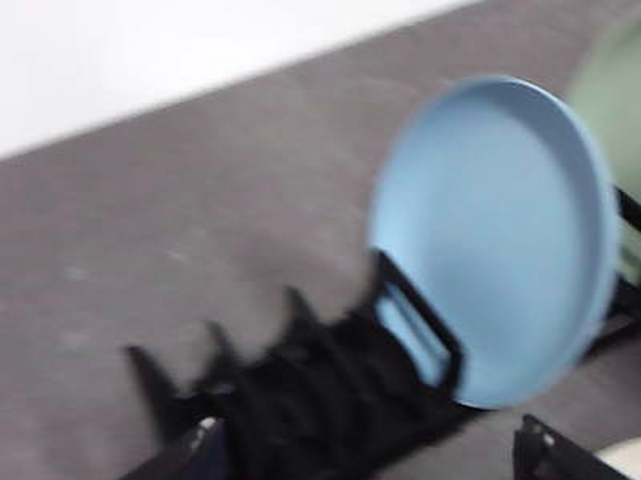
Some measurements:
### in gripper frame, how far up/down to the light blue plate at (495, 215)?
down 1.7 inches

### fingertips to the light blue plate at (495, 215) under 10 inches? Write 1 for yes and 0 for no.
0

